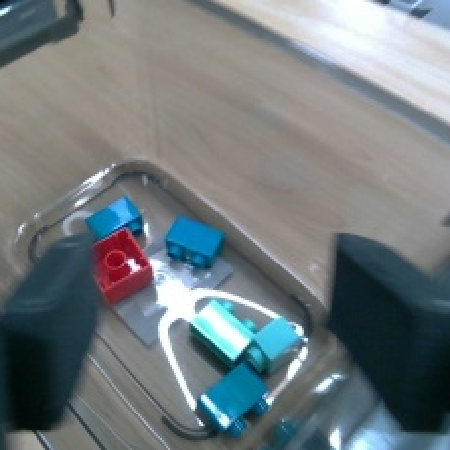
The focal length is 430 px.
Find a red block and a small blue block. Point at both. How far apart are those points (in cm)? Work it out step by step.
Red block: at (123, 263), depth ≈ 24.6 cm
Small blue block: at (192, 239), depth ≈ 25.8 cm
Gap in the image plane ≈ 4.2 cm
Depth gap = 25.8 − 24.6 = 1.2 cm
Distance = √(gap in the image plane² + depth gap²) = √(4.2² + 1.2²) = 4.4 cm
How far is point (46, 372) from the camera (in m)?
0.07
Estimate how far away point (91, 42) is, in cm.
25.0
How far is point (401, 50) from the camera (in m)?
0.38
